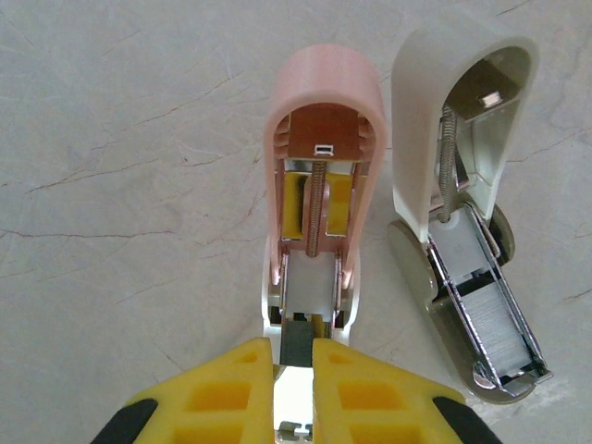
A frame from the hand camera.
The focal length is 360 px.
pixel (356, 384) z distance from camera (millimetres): 70
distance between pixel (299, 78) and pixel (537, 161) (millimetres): 108
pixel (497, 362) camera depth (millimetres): 104
